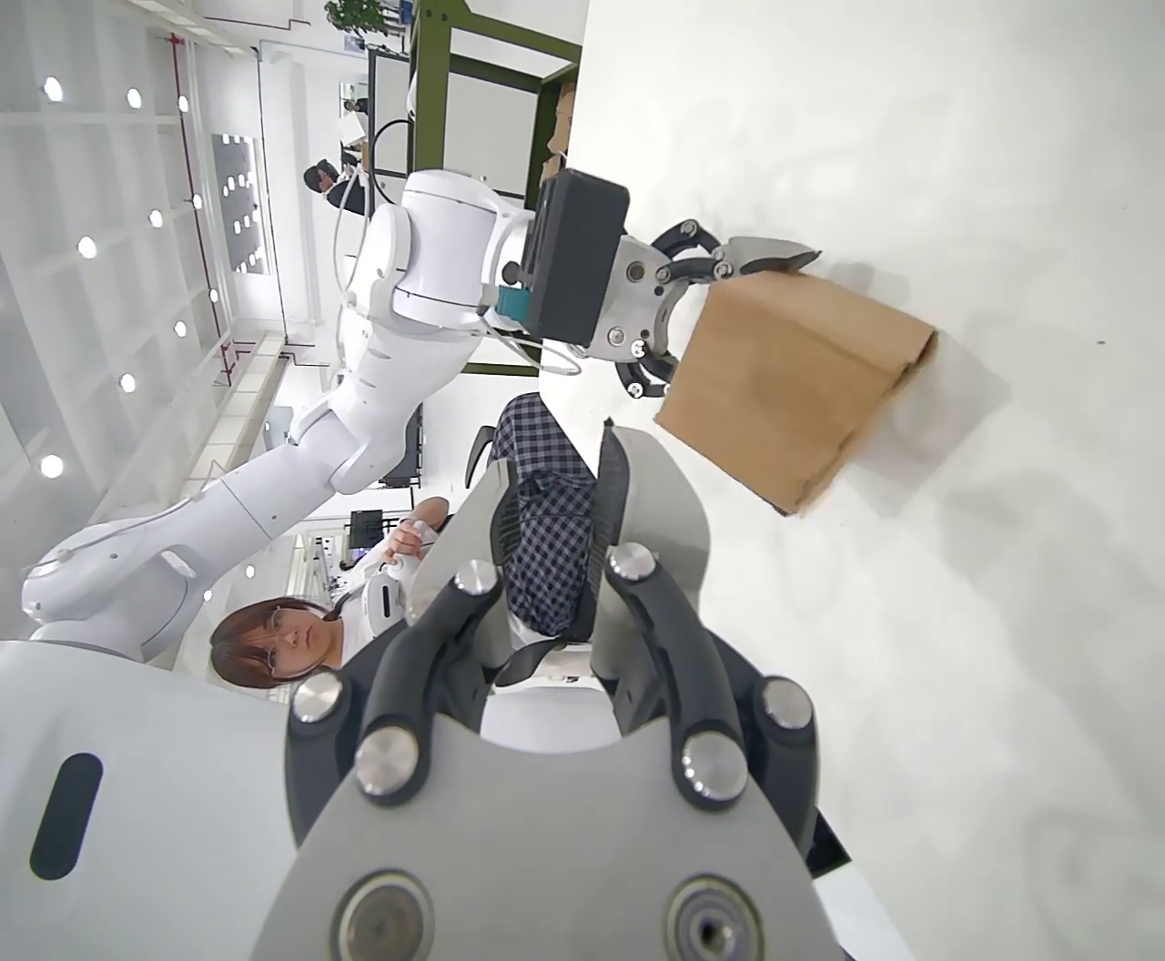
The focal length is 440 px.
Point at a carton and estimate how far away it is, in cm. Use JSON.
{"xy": [801, 374], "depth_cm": 16.5}
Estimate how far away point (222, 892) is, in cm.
23.5
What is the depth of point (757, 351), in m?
0.173
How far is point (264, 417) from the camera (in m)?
5.579
